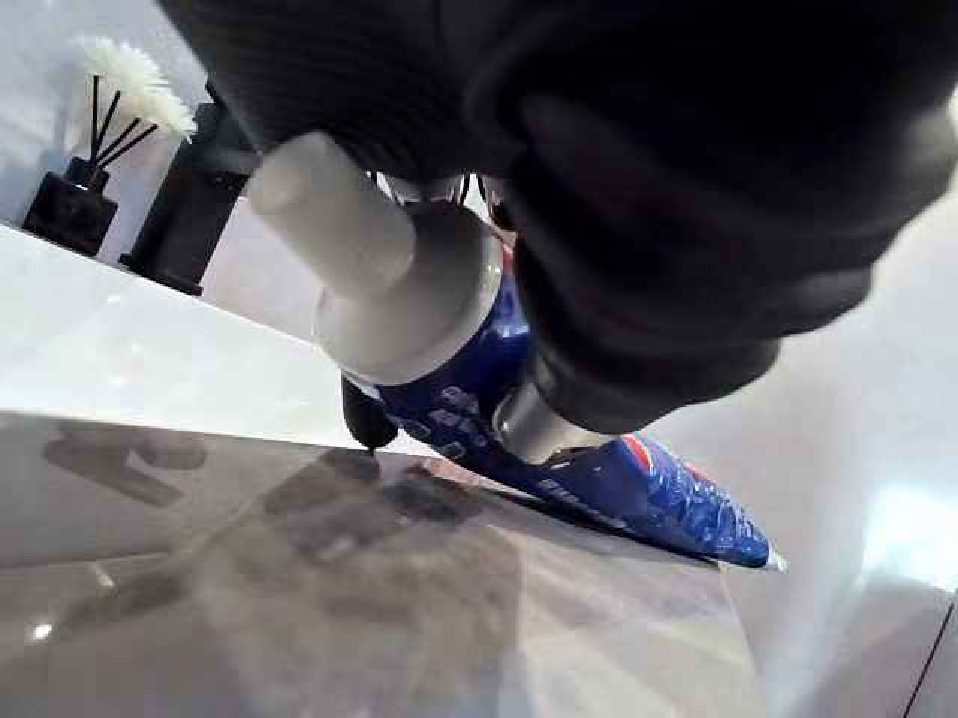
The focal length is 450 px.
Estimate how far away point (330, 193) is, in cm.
7.1
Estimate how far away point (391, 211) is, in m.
0.082
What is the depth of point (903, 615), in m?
0.825
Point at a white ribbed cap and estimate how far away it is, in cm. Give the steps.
Location: (307, 190)
Endpoints: (298, 253), (370, 181)
Apparent size = √((370 - 298)² + (253 - 181)²) = 102 px
Real size ≈ 1.7 cm
Depth = focal length · real size / apparent size = 450 · 1.7 / 102 = 7.5 cm
